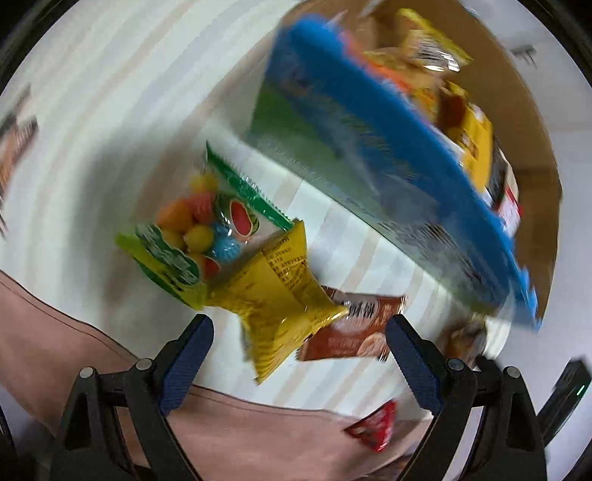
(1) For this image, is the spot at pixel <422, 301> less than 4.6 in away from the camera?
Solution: Nope
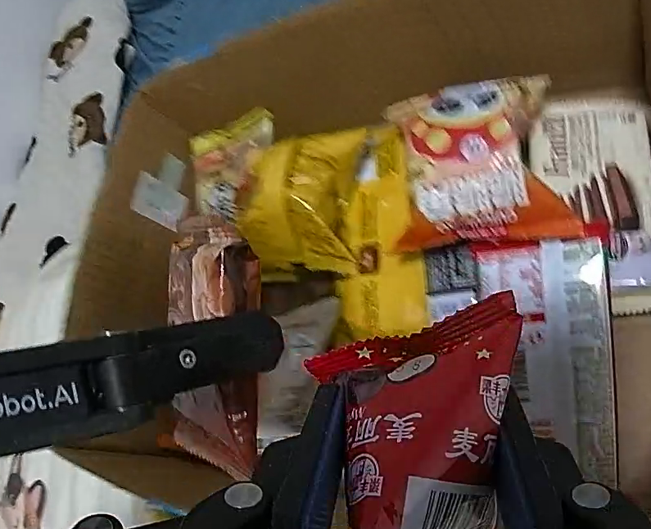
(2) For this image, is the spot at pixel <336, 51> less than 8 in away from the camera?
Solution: Nope
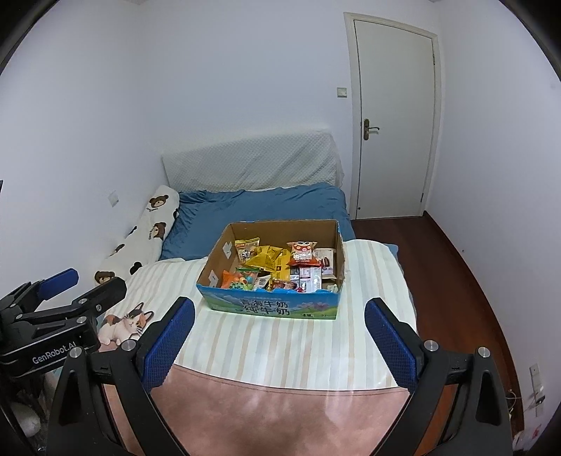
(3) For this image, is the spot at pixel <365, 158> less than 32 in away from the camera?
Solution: Nope
